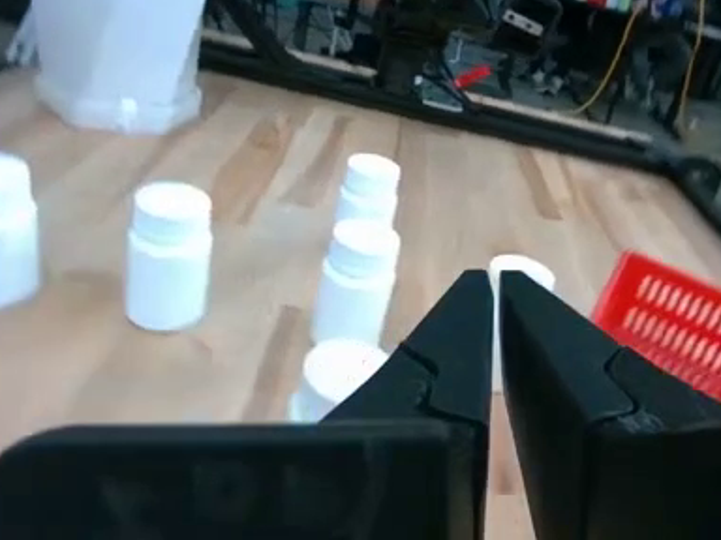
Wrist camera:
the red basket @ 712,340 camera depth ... 39.9 centimeters
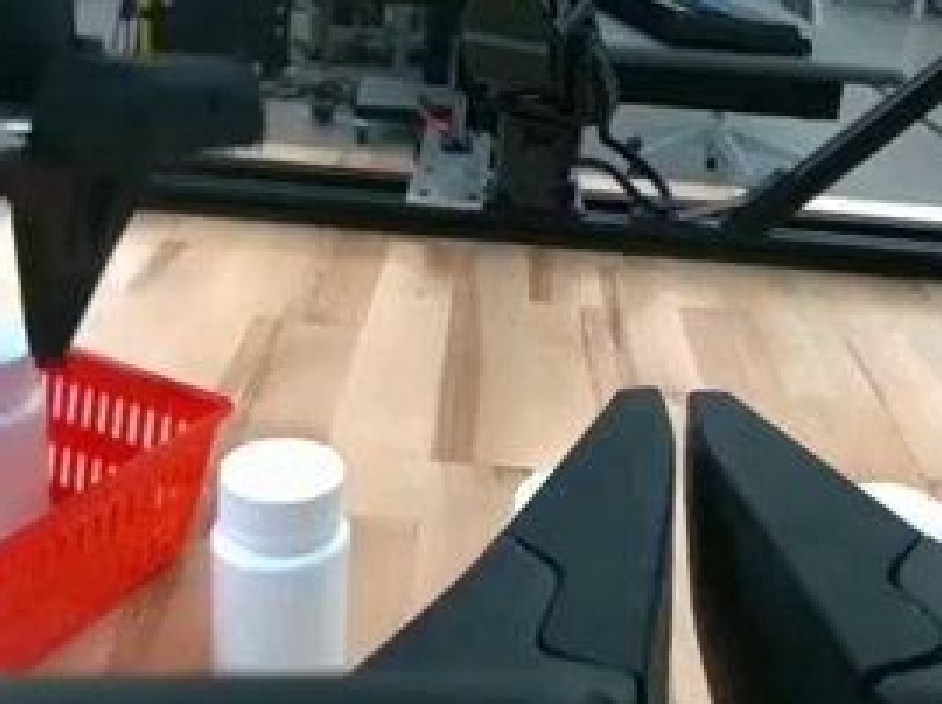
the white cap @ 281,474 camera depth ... 33.6 centimeters
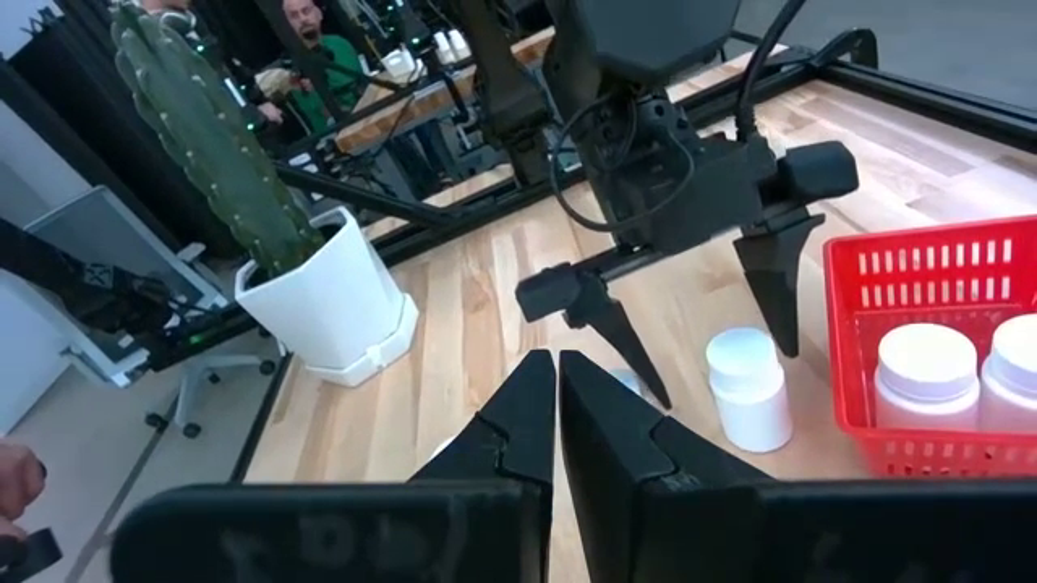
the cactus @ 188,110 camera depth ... 41.2 centimeters
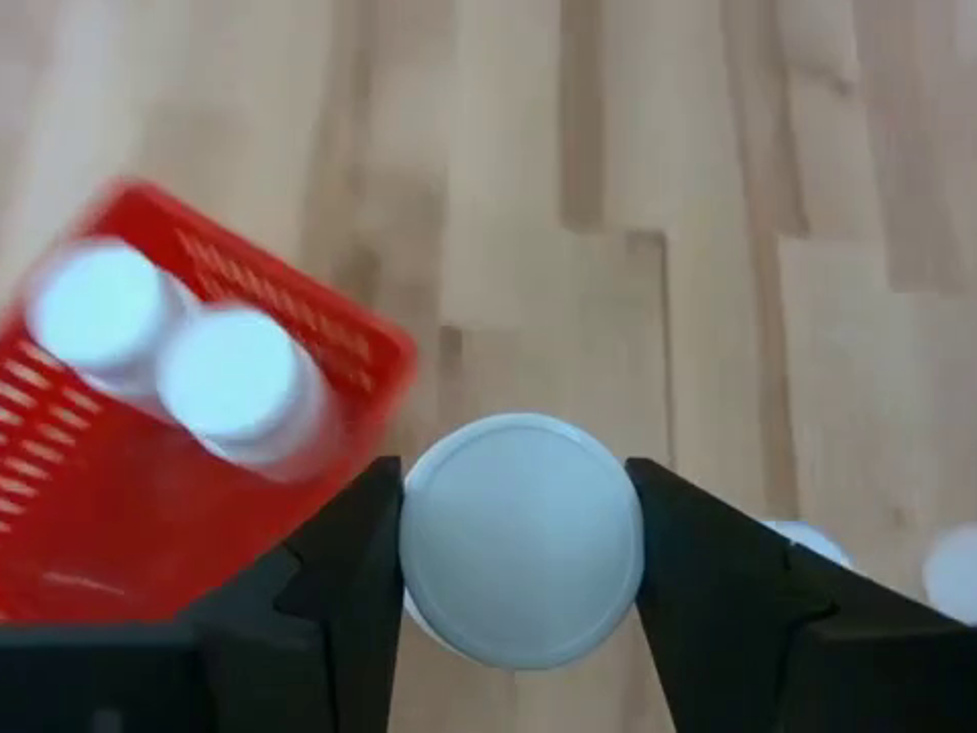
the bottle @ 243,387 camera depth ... 17.1 centimeters
